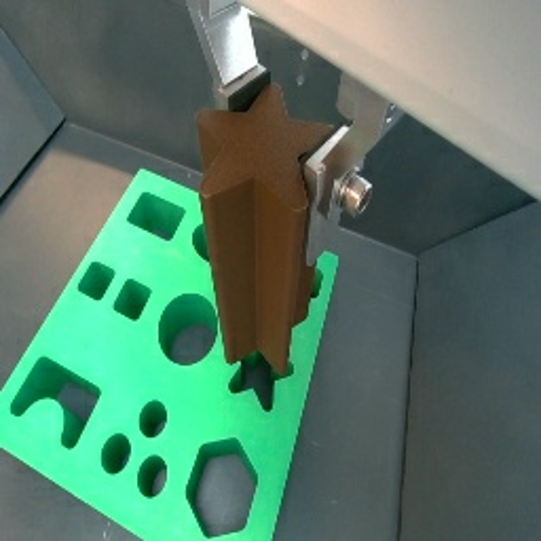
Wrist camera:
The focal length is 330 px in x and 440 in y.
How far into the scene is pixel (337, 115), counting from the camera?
That's 0.351 metres.
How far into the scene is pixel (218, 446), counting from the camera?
That's 0.269 metres.
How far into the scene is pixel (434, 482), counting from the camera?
That's 0.275 metres.
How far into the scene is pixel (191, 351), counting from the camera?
That's 0.331 metres.
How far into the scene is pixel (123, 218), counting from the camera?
That's 0.338 metres.
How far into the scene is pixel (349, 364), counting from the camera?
That's 0.341 metres.
